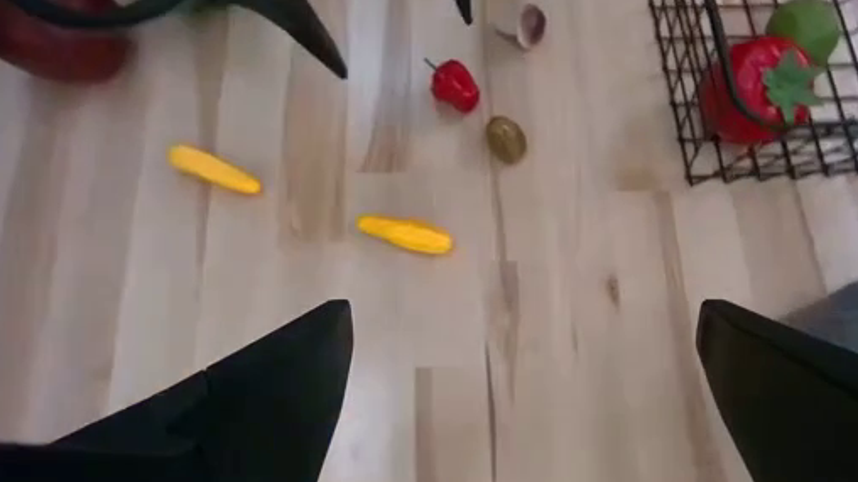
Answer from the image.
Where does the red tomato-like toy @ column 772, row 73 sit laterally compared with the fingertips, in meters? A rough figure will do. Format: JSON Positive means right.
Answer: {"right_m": 0.16}
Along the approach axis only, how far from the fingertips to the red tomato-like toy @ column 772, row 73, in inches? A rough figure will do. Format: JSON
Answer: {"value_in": 10}
